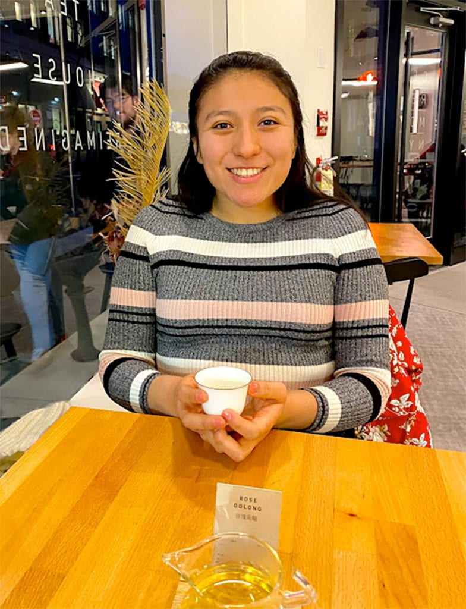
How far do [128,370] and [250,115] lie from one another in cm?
60

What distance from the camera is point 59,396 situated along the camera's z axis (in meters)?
2.66

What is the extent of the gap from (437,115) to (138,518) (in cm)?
549

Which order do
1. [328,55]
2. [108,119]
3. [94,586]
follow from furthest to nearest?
[328,55]
[108,119]
[94,586]

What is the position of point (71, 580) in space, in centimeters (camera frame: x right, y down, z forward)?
(-18, 31, 63)

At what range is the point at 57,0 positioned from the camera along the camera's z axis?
2.26 meters

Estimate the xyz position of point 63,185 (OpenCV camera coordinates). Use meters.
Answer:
(-0.74, -0.52, 2.43)

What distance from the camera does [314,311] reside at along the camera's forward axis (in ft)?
3.83

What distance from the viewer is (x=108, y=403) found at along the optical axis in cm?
220

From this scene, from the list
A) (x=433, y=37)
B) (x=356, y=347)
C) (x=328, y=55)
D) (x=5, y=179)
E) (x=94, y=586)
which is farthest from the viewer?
(x=433, y=37)

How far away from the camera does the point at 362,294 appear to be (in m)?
1.17

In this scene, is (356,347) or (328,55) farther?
(328,55)

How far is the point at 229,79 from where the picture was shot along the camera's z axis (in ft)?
4.00

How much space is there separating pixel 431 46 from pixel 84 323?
4294mm

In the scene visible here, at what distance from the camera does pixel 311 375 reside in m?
1.18

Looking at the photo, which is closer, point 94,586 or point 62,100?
point 94,586

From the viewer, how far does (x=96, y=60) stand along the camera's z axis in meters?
2.63

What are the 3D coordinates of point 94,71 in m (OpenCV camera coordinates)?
(-0.65, -1.10, 2.61)

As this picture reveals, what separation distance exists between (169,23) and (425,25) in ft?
9.41

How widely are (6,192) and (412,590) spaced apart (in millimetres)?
1946

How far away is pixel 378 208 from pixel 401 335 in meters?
4.15

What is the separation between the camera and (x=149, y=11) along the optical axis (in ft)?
10.4

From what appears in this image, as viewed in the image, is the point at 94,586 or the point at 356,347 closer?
the point at 94,586
